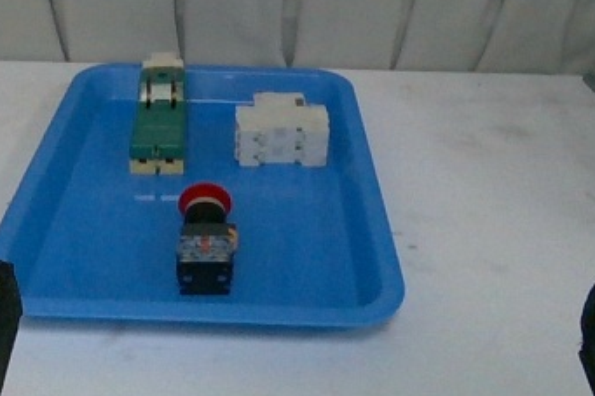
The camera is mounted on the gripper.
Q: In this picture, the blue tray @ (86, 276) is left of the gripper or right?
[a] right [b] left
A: [b]
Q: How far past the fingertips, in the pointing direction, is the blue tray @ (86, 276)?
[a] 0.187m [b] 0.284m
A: [b]
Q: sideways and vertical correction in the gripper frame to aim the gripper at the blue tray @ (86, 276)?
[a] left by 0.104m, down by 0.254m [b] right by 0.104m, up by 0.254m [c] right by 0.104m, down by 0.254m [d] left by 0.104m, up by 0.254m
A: [a]
